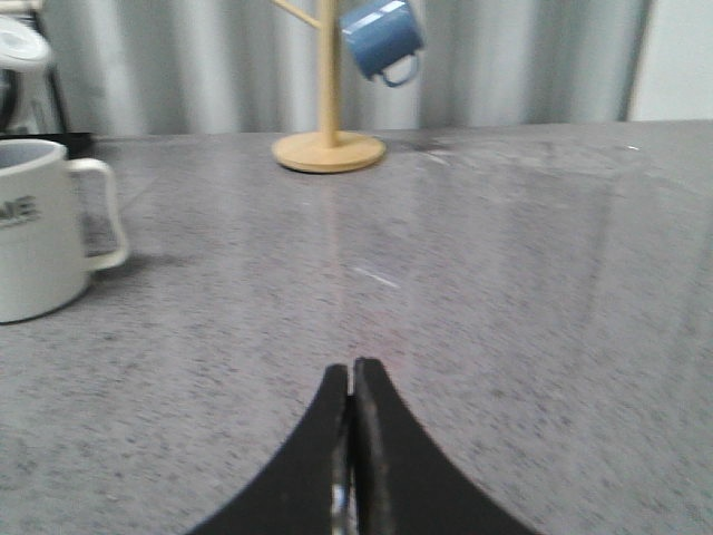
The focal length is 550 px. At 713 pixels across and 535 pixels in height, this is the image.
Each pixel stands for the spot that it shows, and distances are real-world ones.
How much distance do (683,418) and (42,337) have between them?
34.1 cm

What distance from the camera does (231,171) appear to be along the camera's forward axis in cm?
60.1

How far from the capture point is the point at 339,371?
10.8 centimetres

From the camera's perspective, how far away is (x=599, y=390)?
10.57 inches

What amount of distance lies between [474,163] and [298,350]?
364 mm

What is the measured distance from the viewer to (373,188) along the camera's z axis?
534 mm

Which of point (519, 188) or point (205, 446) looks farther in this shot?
point (519, 188)

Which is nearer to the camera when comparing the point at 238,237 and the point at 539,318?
the point at 539,318

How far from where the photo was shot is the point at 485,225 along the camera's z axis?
0.446 metres

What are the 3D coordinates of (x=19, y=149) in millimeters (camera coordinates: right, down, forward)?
(-219, -69, 363)

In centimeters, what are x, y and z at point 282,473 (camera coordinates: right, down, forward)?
(-0.9, 2.9, 7.3)

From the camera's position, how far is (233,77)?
73.3 cm

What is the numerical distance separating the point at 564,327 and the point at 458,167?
0.299 m

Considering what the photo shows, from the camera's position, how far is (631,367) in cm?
28.3

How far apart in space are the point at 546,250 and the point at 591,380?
147 millimetres

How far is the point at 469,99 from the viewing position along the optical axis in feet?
2.470

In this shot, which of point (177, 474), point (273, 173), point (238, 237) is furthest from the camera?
point (273, 173)

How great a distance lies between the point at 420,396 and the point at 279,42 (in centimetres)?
58.0

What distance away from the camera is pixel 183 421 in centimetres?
25.9

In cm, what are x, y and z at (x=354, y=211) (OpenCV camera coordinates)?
(0.1, -3.9, 48.6)

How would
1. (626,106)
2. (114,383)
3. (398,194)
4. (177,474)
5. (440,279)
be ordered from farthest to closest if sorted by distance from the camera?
1. (626,106)
2. (398,194)
3. (440,279)
4. (114,383)
5. (177,474)

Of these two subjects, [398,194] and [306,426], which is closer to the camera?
[306,426]

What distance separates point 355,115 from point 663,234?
45.5cm
